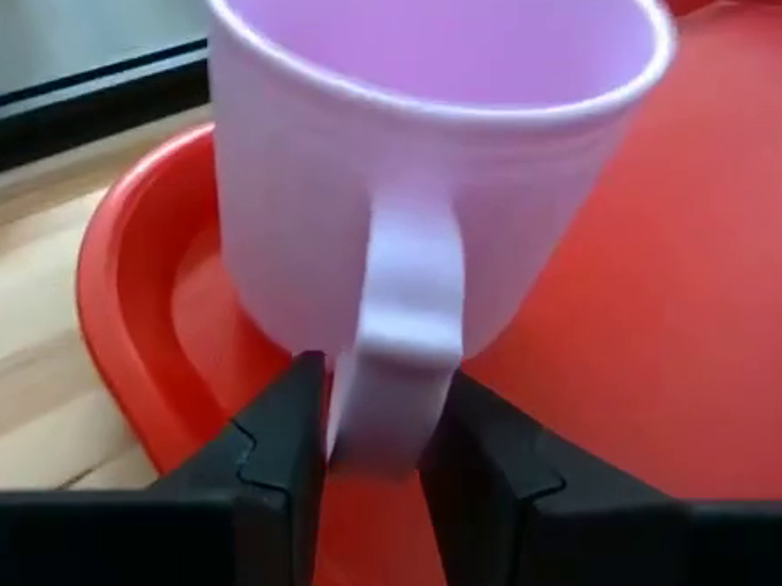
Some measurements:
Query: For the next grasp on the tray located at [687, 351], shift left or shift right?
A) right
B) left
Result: A) right
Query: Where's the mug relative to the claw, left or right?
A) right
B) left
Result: A) right
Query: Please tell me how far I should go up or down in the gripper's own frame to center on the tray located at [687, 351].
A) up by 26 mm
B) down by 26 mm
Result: B) down by 26 mm
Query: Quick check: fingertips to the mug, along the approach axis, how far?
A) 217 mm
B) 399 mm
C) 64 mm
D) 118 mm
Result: C) 64 mm
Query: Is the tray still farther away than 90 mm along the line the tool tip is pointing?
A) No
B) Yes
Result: A) No
